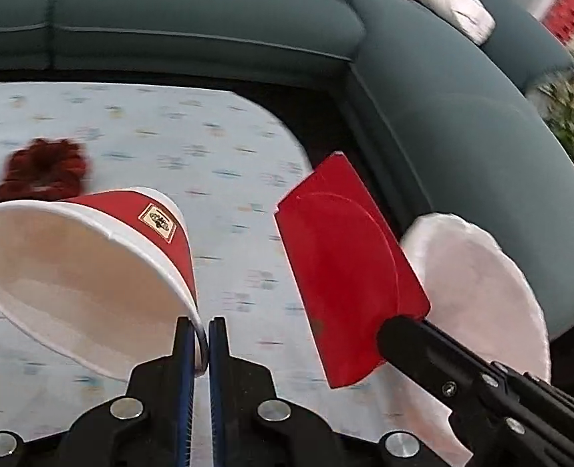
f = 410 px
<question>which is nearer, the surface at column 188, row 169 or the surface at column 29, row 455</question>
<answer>The surface at column 29, row 455</answer>
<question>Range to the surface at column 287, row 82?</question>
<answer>97.5 cm</answer>
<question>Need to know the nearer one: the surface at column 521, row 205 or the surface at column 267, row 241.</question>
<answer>The surface at column 267, row 241</answer>
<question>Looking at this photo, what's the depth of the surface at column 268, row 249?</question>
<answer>33.8 cm</answer>
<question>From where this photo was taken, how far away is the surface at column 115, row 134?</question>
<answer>33.8 cm</answer>
